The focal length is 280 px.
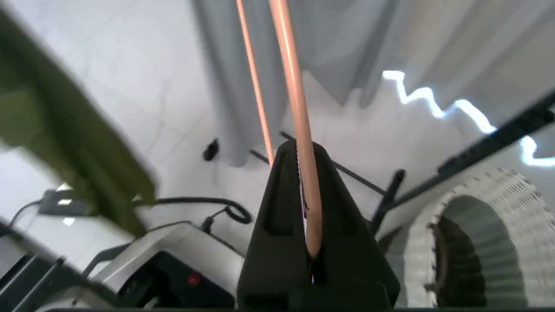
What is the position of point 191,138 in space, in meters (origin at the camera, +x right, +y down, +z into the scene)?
(-0.377, -0.077, 1.232)

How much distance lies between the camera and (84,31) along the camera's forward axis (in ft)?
4.72

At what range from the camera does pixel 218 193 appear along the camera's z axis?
3.756 ft

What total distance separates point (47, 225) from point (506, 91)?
6.104 feet

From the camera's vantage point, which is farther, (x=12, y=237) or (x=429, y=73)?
(x=429, y=73)

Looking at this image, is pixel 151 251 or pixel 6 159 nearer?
pixel 151 251

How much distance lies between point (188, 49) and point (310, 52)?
1004 millimetres

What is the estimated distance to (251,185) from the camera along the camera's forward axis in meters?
1.16

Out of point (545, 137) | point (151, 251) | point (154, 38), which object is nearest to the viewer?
point (151, 251)

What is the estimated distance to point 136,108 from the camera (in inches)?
50.18

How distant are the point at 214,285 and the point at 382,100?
106.7cm

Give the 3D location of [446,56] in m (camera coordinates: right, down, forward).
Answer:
(0.672, -0.392, 1.091)

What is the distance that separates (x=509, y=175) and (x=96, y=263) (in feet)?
3.89

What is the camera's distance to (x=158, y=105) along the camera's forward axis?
128.6cm

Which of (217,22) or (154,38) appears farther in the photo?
(154,38)

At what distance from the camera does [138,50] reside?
4.607 feet

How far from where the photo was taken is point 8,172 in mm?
1124

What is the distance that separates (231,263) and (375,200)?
0.64 m

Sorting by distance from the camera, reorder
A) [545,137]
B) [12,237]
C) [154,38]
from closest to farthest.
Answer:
[12,237], [545,137], [154,38]

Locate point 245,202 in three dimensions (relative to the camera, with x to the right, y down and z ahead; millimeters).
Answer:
(-124, 190, 1133)

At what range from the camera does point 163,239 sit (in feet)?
2.64

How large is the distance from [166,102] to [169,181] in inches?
15.26

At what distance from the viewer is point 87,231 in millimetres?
1056
